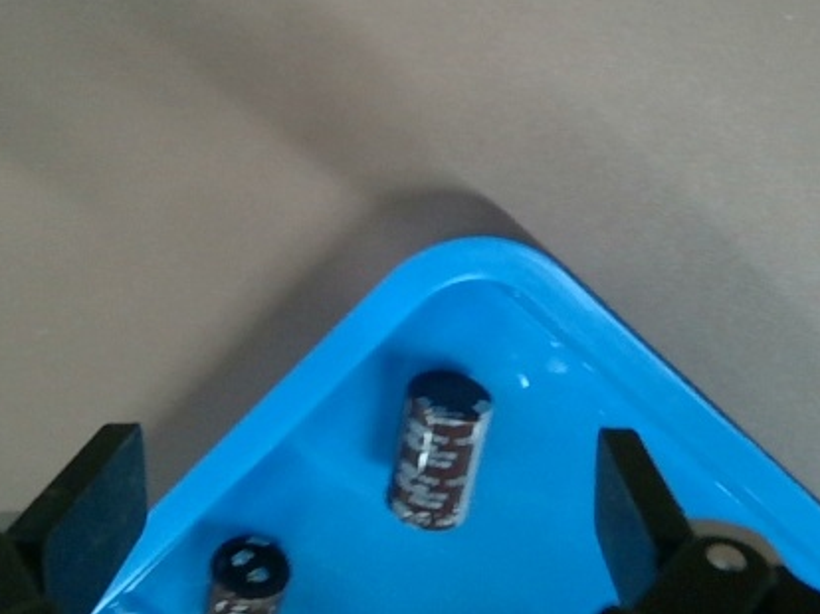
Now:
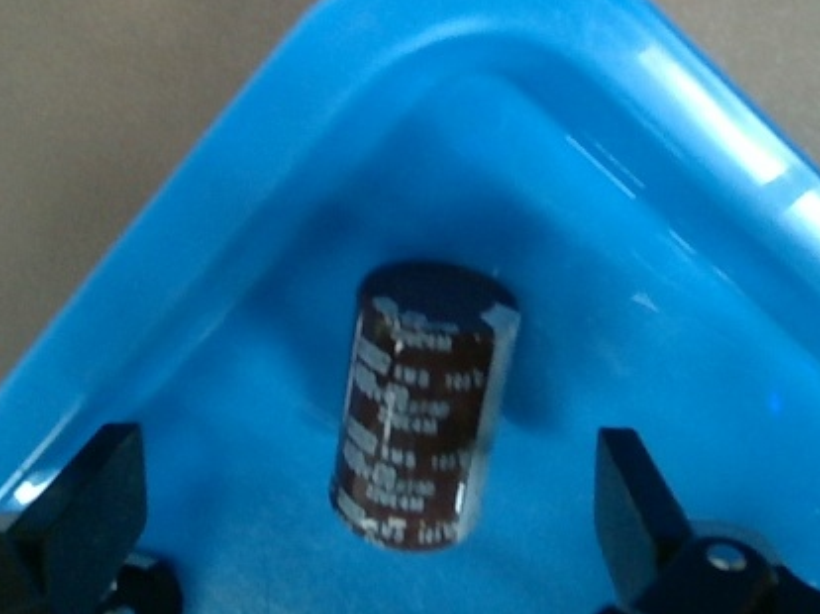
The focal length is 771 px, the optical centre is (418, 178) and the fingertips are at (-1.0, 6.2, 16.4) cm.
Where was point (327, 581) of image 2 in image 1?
[375, 551]
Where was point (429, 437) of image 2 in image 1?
[446, 470]
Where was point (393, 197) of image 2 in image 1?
[424, 339]
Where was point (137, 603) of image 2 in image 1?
[268, 565]
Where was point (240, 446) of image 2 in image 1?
[327, 474]
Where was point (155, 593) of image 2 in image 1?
[275, 560]
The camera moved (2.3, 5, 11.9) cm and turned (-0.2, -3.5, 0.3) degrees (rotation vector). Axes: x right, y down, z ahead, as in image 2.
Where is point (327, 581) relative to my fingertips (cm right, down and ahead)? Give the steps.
Same point in image 1: (375, 551)
Lens distortion: small
Corrected for the turn = (375, 551) rotated by (0.2, 3.5, -0.3) degrees = (424, 547)
Disparity in x = 424 - 327 = 97 px
Pixels from centre = 424 - 418 = 6 px
Depth = (focal length * move right - pixels from centre * move ahead) / disparity = (771 * 2.3 - 6 * 11.9) / 97 = (1773.3 - 71.4) / 97 = 1701.9 / 97 = 17.5 cm
Right of the camera = (x - centre x) * depth / focal length = (327 - 418) * 17.5 / 771 = -2.1 cm
Down from the camera = (y - centre y) * depth / focal length = (581 - 178) * 17.5 / 771 = 9.1 cm
From the fingertips = (right, down, depth) - fingertips = (-2.1, 9.1, 17.5) - (-1.0, 6.2, 16.4) = (-1.1, 2.9, 1.1) cm
Between the fingers? no
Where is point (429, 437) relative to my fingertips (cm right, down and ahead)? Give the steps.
Same point in image 1: (446, 470)
Lens distortion: small
Corrected for the turn = (446, 470) rotated by (0.2, 3.5, -0.3) degrees = (495, 468)
Disparity in x = 495 - 429 = 66 px
Pixels from centre = 495 - 418 = 77 px
Depth = (focal length * move right - pixels from centre * move ahead) / disparity = (771 * 2.3 - 77 * 11.9) / 66 = (1773.3 - 916.3) / 66 = 857 / 66 = 13.0 cm
Right of the camera = (x - centre x) * depth / focal length = (429 - 418) * 13.0 / 771 = 0.2 cm
Down from the camera = (y - centre y) * depth / focal length = (437 - 178) * 13.0 / 771 = 4.4 cm
From the fingertips = (right, down, depth) - fingertips = (0.2, 4.4, 13.0) - (-1.0, 6.2, 16.4) = (1.2, -1.8, -3.4) cm
Between the fingers? no
